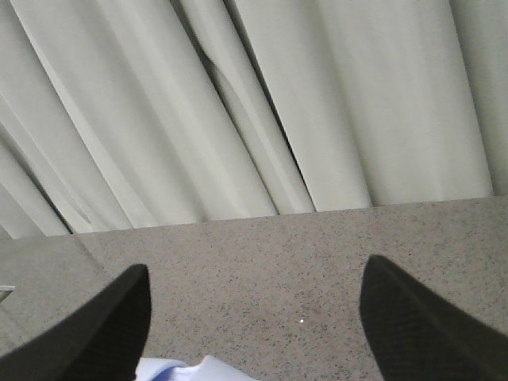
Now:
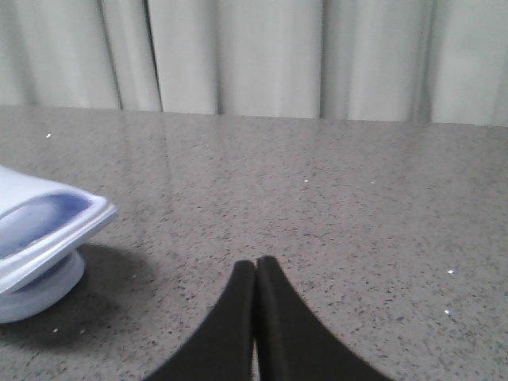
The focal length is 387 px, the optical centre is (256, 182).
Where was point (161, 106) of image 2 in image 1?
[315, 205]
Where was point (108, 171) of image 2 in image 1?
[290, 311]
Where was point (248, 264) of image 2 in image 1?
on the gripper
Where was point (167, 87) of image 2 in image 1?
[317, 189]
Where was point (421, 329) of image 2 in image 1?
out of view
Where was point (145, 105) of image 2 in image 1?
[300, 206]
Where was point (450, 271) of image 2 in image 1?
out of view
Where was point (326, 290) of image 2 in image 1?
out of view
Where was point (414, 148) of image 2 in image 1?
out of view
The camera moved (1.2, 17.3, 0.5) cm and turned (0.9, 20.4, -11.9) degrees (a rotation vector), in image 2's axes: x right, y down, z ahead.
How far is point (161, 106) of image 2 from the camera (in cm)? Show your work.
Same point in image 1: (315, 205)
Lens distortion: small
Corrected for the turn = (315, 205) rotated by (-0.9, -20.4, 11.9) degrees = (170, 209)
Disparity in y = 209 - 106 = 103 px
Pixels from centre = 209 - 182 = 27 px
Depth = (focal length * move down - pixels from centre * move ahead) / disparity = (387 * 17.3 - 27 * 0.5) / 103 = (6695.1 - 13.5) / 103 = 6681.6 / 103 = 64.9 cm
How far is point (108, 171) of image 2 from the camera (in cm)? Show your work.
Same point in image 1: (290, 311)
Lens distortion: small
Corrected for the turn = (290, 311) rotated by (-0.9, -20.4, 11.9) degrees = (120, 314)
Disparity in y = 314 - 171 = 143 px
Pixels from centre = 314 - 182 = 132 px
Depth = (focal length * move down - pixels from centre * move ahead) / disparity = (387 * 17.3 - 132 * 0.5) / 143 = (6695.1 - 66) / 143 = 6629.1 / 143 = 46.4 cm
